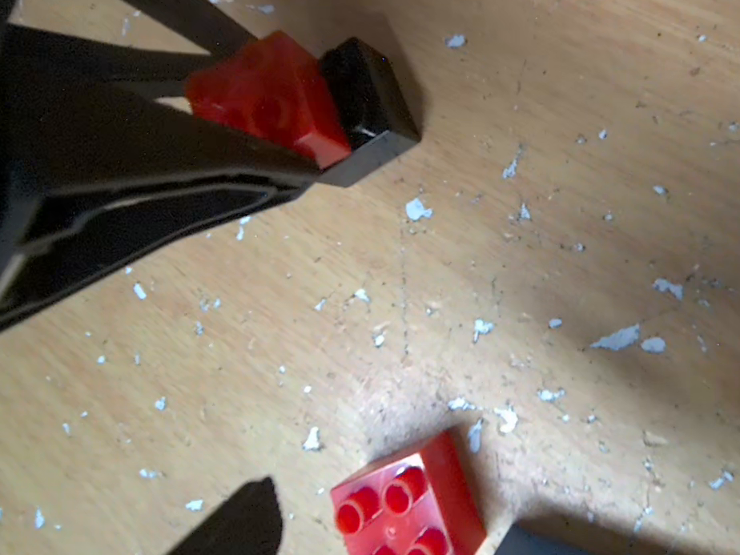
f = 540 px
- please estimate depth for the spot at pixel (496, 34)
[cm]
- 15.9 cm
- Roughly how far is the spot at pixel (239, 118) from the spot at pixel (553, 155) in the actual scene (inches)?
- 3.4 in
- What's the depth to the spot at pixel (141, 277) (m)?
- 0.237 m
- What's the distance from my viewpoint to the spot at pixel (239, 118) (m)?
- 0.148 m
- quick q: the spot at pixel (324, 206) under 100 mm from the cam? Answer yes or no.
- no
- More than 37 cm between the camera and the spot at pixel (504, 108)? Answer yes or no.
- no
